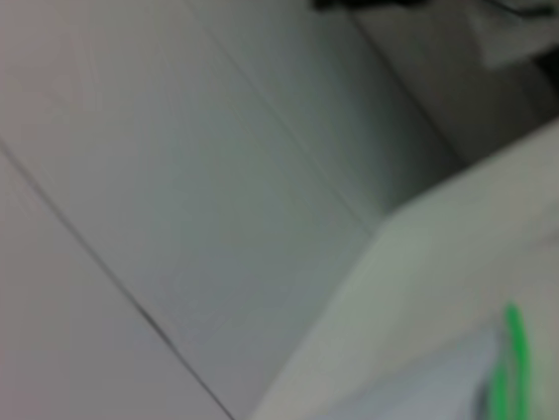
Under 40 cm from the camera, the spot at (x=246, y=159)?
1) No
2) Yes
1
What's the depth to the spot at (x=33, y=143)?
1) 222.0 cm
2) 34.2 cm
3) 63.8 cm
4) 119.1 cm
3
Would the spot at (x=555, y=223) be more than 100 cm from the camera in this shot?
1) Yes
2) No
2
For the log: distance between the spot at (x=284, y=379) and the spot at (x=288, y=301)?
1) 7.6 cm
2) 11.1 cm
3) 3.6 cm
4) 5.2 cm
2
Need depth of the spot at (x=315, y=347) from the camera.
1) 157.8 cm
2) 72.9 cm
2
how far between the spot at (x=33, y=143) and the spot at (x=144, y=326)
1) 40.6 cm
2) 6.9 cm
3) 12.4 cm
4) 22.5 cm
4
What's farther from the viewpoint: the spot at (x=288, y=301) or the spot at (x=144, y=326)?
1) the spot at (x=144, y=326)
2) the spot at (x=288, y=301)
2
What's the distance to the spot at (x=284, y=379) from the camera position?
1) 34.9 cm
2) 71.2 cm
2
